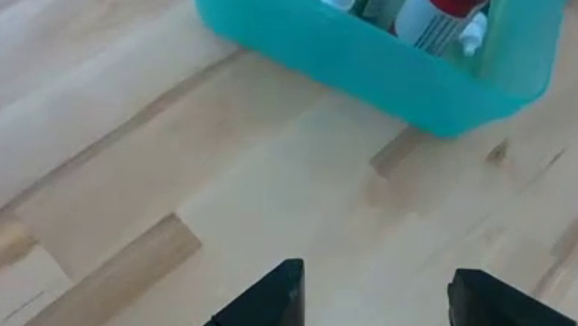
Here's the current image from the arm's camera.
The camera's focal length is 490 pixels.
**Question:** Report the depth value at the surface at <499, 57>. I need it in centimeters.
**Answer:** Roughly 28.8 cm.

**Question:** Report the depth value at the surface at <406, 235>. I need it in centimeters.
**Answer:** Roughly 25.5 cm.

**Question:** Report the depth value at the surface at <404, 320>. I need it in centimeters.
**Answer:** Roughly 23.9 cm.

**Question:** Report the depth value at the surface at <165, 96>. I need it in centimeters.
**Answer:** Roughly 26.0 cm.

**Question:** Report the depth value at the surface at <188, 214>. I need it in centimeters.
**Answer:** Roughly 24.1 cm.

